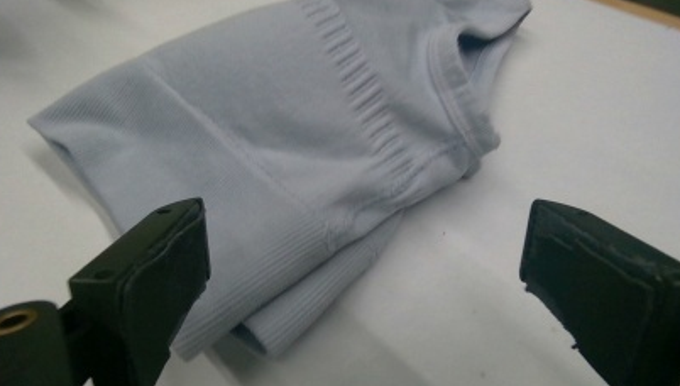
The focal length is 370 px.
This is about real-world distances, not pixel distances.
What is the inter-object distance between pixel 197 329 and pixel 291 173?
0.07 m

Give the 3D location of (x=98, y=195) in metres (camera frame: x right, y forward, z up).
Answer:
(-0.102, 0.153, -0.001)

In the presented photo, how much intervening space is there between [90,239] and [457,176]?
15.7 centimetres

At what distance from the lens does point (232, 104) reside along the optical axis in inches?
5.95

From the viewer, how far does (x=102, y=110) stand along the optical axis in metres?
0.16

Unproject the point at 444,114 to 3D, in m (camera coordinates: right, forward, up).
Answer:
(0.044, 0.157, 0.033)

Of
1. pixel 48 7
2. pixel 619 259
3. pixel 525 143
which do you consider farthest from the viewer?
pixel 48 7

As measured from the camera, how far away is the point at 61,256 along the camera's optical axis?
0.14 meters

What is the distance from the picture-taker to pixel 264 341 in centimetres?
11.8

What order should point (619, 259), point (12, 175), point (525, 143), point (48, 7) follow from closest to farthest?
point (619, 259)
point (12, 175)
point (525, 143)
point (48, 7)

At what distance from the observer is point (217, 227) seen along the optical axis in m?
0.13

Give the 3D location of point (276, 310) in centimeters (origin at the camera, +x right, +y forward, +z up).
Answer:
(-2.1, 12.3, -3.9)

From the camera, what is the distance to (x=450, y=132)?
15.6cm

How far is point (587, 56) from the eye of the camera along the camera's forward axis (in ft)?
0.93

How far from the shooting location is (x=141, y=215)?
0.14 metres

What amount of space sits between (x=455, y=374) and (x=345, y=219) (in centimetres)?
6.6

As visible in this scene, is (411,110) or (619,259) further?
(411,110)

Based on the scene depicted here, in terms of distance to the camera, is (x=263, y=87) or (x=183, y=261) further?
(x=263, y=87)

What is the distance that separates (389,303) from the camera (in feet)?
0.47

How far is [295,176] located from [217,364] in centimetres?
7.1

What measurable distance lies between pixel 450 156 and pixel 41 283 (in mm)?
168

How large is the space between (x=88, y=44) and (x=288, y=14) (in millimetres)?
164

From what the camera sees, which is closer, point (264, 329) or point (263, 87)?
point (264, 329)
